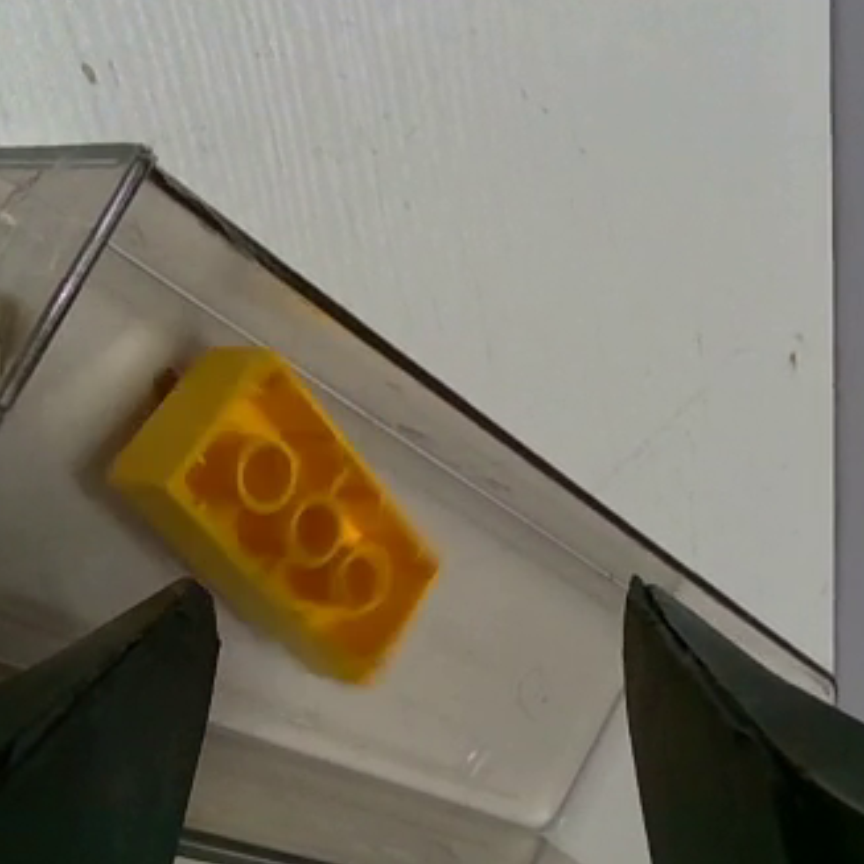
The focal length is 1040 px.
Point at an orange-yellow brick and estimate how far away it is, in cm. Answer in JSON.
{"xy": [276, 519], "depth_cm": 18.2}
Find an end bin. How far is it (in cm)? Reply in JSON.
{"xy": [38, 276], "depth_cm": 11.9}
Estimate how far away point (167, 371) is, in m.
0.194
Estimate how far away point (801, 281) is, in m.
0.314
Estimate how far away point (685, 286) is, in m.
0.281
